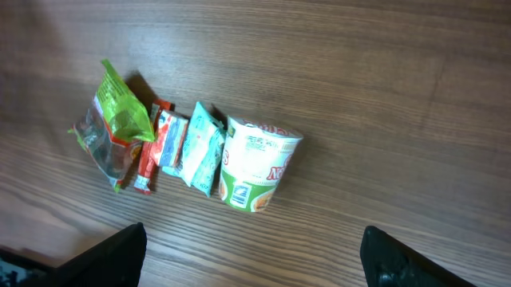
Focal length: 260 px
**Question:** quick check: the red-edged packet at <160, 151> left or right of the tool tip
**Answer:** Left

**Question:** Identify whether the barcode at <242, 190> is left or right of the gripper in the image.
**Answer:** Left

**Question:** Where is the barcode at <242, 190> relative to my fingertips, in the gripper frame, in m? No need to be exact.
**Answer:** Left by 0.01 m, then down by 0.11 m, then forward by 0.18 m

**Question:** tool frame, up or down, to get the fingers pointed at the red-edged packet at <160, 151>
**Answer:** Down

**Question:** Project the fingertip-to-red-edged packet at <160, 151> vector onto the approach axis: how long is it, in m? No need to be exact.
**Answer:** 0.25 m

